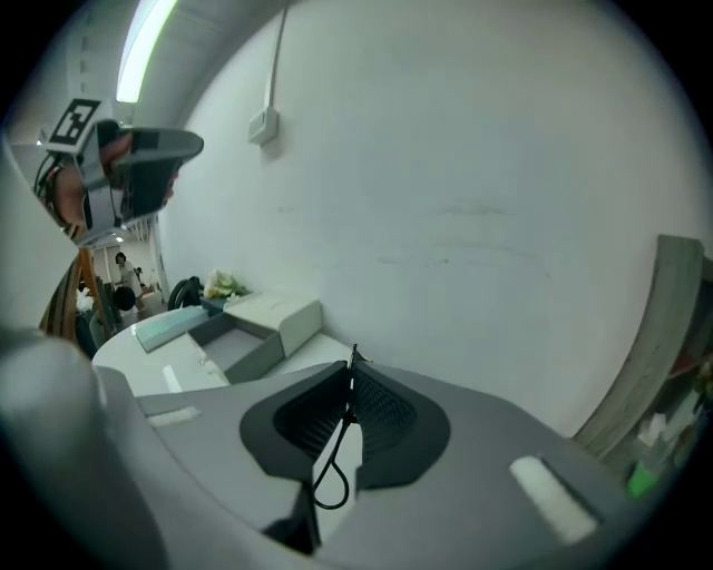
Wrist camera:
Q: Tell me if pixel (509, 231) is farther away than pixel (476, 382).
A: no
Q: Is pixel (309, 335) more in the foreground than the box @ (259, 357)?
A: no
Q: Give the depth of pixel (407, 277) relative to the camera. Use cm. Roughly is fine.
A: about 31 centimetres
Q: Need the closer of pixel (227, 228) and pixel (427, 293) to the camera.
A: pixel (427, 293)
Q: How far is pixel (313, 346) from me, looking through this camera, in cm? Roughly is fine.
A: about 35 centimetres
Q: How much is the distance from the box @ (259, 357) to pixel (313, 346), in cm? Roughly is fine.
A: about 12 centimetres
